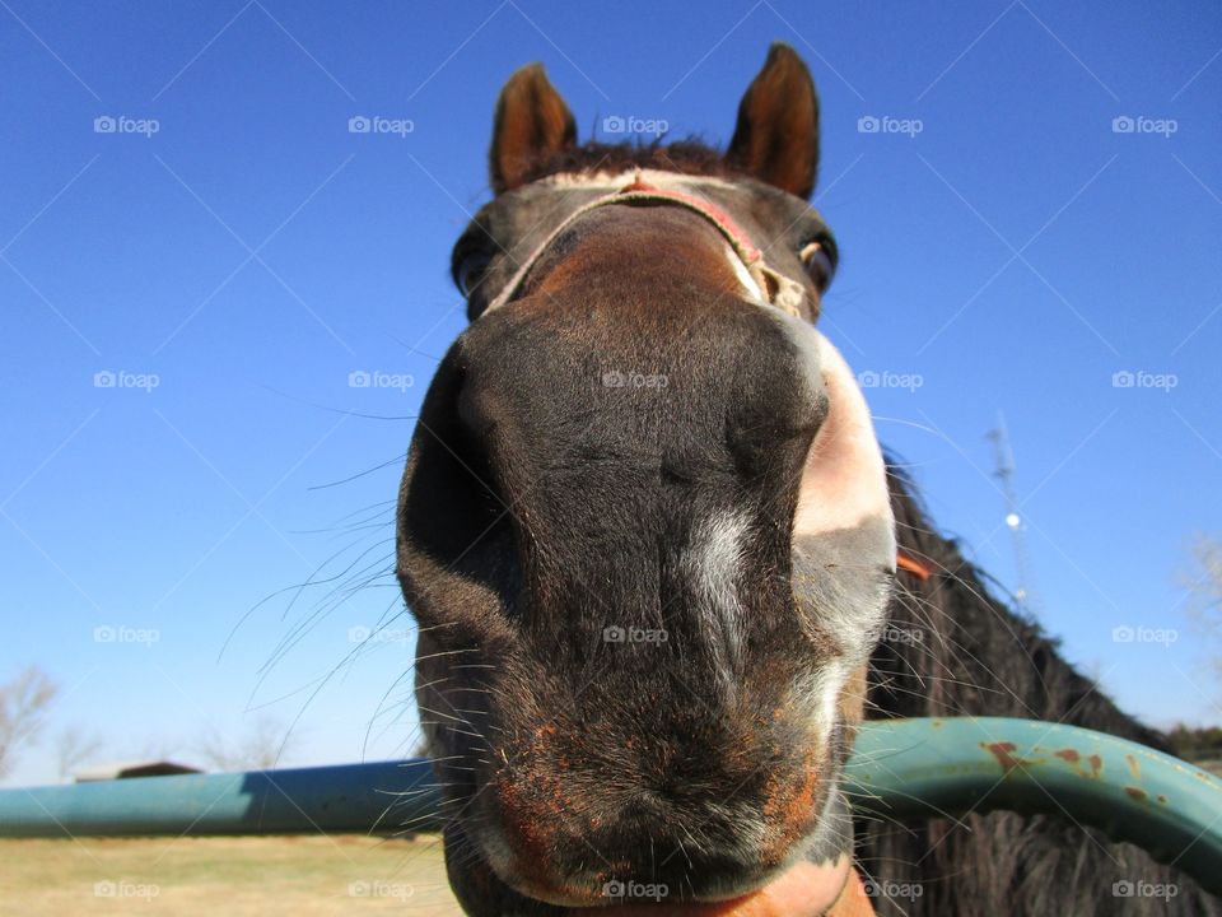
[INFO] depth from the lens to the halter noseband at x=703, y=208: 589 mm
